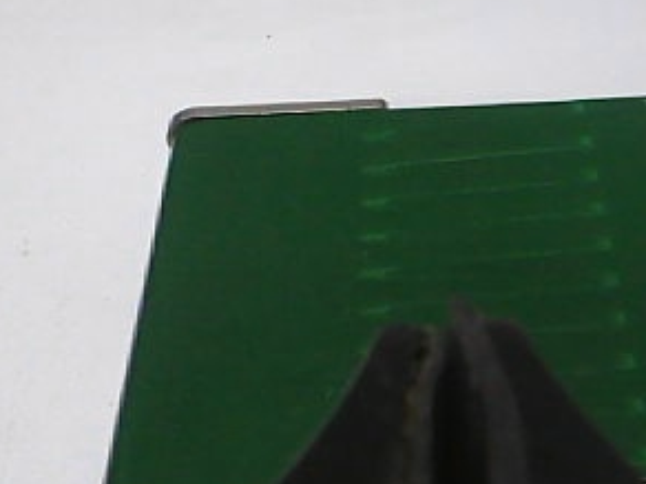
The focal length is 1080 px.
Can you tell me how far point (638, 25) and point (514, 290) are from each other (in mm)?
229

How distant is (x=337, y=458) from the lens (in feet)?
0.29

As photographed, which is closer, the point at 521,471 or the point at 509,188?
the point at 521,471

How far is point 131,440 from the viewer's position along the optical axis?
32.1cm

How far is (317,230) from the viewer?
0.36 m

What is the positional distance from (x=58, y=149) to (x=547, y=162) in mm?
234

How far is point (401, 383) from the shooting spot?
0.10m

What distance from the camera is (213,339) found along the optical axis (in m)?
0.34

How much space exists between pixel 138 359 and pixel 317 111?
0.11 meters

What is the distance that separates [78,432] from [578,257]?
0.19 meters

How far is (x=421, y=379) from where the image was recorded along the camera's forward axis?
0.329 ft

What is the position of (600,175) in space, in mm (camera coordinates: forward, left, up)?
(362, -94, 22)

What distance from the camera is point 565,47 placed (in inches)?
19.89

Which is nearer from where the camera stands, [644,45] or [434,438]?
[434,438]

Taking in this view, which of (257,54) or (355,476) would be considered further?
(257,54)

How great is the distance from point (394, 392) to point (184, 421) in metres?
0.23

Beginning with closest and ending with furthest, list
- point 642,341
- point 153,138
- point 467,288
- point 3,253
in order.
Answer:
point 642,341
point 467,288
point 3,253
point 153,138

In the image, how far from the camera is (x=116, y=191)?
1.566 ft

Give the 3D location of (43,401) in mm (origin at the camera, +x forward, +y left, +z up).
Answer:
(415, 100, -57)

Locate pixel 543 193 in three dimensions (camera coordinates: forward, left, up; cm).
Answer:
(36.0, -7.4, 1.6)

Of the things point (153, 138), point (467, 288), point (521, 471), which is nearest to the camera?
point (521, 471)

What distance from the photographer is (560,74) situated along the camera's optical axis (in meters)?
0.49

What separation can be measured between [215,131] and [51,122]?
144mm
